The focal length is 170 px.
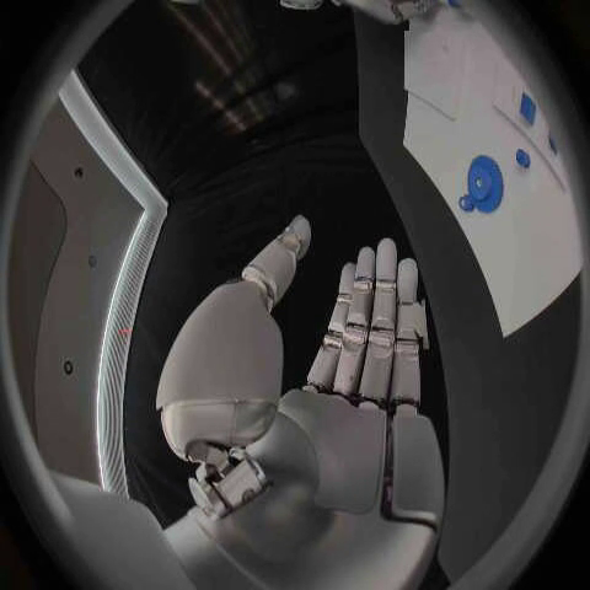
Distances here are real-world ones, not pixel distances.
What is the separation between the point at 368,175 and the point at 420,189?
174 millimetres

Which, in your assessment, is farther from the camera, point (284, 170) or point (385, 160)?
point (284, 170)

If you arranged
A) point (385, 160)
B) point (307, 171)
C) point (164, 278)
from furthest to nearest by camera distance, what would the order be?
point (164, 278) → point (307, 171) → point (385, 160)

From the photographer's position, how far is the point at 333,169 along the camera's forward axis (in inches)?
16.14

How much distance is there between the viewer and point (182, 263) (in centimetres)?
62.4

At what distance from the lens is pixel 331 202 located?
0.39 m

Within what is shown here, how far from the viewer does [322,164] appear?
1.409 ft

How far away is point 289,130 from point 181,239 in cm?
62.6

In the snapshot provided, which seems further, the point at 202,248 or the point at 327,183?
the point at 202,248

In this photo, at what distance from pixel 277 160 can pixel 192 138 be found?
463 millimetres

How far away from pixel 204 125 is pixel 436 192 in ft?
2.73

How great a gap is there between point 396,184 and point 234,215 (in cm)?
49.4

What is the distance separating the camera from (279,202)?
0.46m

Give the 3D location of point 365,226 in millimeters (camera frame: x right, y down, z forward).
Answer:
(147, -120, 336)

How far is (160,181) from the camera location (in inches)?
29.60

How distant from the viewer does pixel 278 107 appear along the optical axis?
46.2 cm

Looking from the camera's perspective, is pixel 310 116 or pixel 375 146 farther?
pixel 310 116

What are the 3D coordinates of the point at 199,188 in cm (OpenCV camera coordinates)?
(-51.8, -45.3, 73.1)

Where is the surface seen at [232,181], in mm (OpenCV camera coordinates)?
(-265, -373, 596)

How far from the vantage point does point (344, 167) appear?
396 millimetres

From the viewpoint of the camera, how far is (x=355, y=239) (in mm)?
340

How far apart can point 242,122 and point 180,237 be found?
1.713 feet

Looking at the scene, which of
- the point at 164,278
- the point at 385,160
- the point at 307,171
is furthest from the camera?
the point at 164,278
